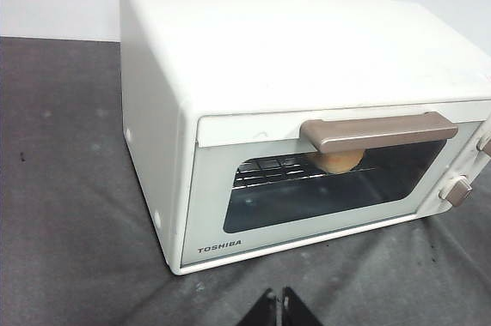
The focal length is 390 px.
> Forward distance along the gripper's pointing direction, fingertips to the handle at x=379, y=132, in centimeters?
17 centimeters
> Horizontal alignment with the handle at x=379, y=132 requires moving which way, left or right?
Right
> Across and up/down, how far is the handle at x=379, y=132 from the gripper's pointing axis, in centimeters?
7 centimeters right / 2 centimeters up
